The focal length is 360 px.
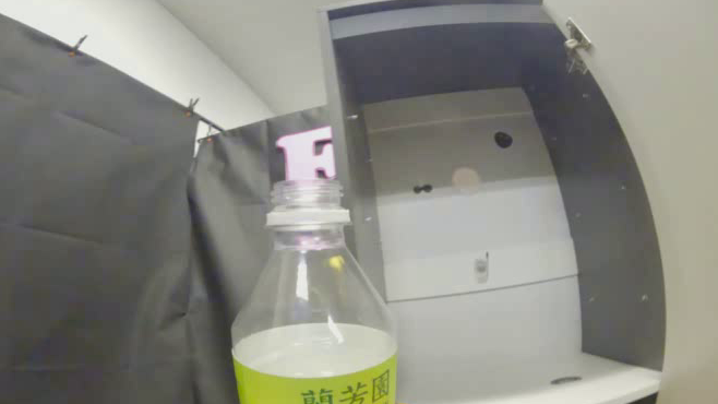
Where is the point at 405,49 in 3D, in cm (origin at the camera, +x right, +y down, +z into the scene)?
(8.6, -29.6, 54.4)

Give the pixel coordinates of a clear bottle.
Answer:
[314,377]

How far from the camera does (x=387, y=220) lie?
674 millimetres

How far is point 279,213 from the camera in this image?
10.9cm

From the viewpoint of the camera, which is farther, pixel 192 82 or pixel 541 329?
pixel 192 82

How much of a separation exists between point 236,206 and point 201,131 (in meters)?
0.55

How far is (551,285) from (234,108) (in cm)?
252.6

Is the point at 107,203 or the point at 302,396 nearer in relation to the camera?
the point at 302,396

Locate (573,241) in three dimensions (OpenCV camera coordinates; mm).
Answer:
(424, 77, 588)

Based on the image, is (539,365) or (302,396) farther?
(539,365)

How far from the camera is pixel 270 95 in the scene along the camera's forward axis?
10.142 ft

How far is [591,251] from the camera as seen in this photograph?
0.51m

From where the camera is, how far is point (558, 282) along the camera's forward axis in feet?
1.88

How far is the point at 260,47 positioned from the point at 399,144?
2316 mm

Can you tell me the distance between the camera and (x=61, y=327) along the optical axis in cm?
58.3

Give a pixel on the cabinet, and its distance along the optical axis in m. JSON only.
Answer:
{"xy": [487, 246], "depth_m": 0.623}

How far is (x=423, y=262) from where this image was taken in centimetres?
63.2

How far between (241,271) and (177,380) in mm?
456

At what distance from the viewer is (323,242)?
0.11m
